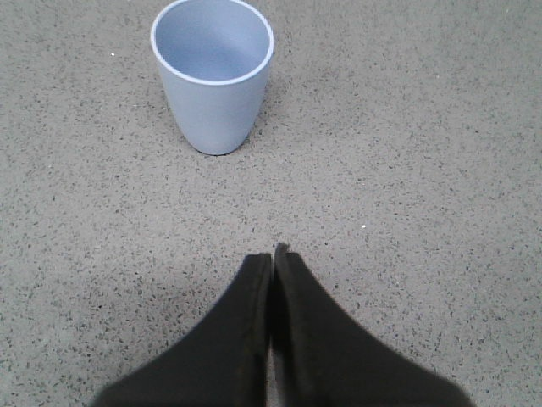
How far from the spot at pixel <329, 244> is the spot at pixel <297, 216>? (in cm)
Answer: 3.3
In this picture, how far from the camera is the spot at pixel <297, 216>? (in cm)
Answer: 33.0
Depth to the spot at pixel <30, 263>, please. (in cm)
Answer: 29.3
